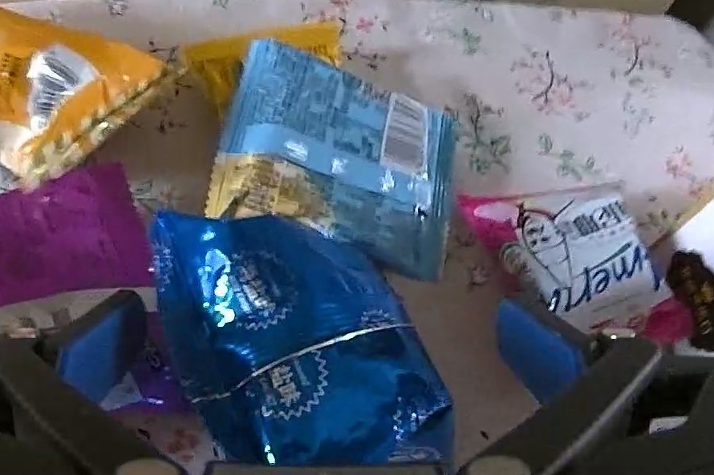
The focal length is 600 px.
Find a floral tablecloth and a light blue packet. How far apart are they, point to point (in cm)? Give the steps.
Floral tablecloth: at (611, 68), depth ≈ 32.0 cm
Light blue packet: at (338, 149), depth ≈ 20.5 cm
Offset across the image ≈ 17.2 cm
Depth offset = 32.0 − 20.5 = 11.5 cm
Distance = √(offset across the image² + depth offset²) = √(17.2² + 11.5²) = 20.7 cm
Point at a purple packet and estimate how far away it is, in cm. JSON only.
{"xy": [2, 254], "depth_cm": 15.1}
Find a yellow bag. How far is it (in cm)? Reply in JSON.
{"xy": [8, 86], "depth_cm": 17.9}
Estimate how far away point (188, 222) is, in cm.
13.8
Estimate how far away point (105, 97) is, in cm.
18.8
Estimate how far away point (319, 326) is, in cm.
12.1
